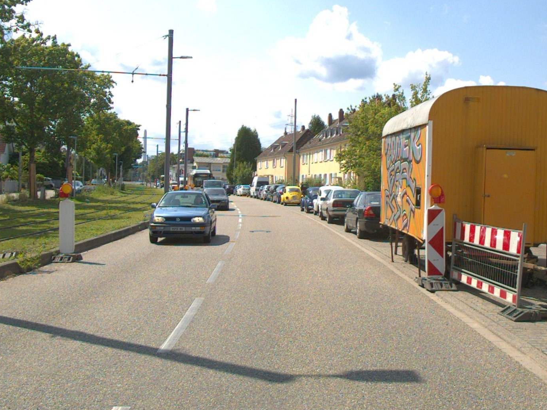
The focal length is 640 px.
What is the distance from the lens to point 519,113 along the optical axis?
10.1 metres

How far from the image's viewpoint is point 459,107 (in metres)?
10.1

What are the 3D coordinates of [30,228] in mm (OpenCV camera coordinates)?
(-7793, 721, 21026)

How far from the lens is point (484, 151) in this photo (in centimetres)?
972

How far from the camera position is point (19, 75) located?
1594 inches

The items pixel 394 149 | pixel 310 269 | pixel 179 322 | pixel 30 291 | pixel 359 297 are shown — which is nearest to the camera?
pixel 179 322

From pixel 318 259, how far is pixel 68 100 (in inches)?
1410

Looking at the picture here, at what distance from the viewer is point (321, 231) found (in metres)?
21.9

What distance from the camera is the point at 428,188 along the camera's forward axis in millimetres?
10091

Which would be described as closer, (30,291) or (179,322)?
(179,322)

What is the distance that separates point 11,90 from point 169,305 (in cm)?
3539

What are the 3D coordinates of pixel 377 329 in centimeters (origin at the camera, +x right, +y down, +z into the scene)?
(114, 130, 701)

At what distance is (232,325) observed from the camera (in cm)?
718

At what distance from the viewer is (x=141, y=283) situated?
10.3 m

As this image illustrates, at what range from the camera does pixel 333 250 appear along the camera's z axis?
15.6 meters

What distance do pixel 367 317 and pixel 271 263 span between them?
17.2ft

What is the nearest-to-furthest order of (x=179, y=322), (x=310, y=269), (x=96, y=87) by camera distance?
(x=179, y=322) → (x=310, y=269) → (x=96, y=87)

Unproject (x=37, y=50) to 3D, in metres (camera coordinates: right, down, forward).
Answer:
(-12.74, -7.94, 35.13)

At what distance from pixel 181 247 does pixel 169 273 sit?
498 cm

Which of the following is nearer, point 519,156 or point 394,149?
point 519,156

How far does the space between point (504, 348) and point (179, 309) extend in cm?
397

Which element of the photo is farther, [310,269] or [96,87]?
[96,87]

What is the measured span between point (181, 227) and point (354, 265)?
21.9ft
